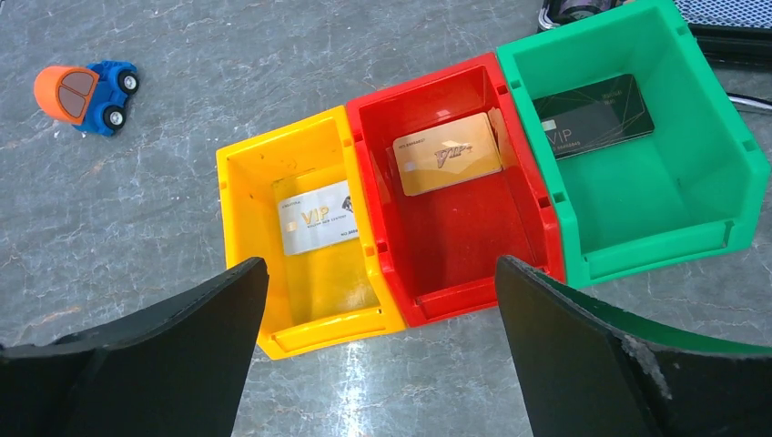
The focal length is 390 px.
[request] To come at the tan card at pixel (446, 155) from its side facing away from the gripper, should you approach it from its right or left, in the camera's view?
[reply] Right
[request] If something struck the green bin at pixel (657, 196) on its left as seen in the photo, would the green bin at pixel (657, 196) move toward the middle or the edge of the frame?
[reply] The edge
